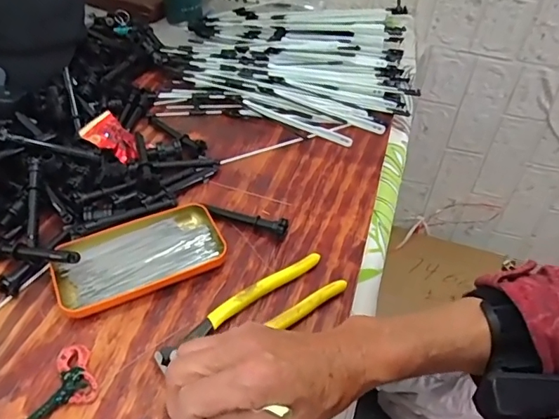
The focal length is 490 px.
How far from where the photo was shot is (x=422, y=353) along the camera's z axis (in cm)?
34.0

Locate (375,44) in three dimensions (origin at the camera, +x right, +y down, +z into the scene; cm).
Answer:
(14.1, -24.2, 71.3)

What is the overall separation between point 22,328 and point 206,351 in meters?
0.170

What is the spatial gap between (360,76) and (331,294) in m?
0.347

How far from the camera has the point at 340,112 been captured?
24.09 inches

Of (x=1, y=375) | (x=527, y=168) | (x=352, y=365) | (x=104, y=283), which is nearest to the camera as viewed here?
(x=352, y=365)

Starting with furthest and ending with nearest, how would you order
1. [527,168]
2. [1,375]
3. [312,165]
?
[527,168], [312,165], [1,375]

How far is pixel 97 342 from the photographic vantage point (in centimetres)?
38.7

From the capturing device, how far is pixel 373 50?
27.43 inches

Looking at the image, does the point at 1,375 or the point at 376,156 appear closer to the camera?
the point at 1,375

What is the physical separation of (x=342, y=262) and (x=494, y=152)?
671mm

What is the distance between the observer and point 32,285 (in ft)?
1.400

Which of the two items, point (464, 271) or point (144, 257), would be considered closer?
point (144, 257)

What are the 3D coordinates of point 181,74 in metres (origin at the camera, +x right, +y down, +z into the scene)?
(-0.130, -0.180, 0.646)

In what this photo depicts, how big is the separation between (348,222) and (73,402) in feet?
0.943

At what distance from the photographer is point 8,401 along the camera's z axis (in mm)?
353

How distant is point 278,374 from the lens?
0.303 meters

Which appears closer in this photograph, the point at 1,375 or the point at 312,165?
the point at 1,375

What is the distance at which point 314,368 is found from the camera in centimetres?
31.9

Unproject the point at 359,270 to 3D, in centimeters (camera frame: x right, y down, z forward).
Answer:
(7.6, 5.8, 46.1)

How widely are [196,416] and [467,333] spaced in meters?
0.196

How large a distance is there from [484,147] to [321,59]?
0.479m

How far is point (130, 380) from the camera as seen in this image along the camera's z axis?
1.211ft
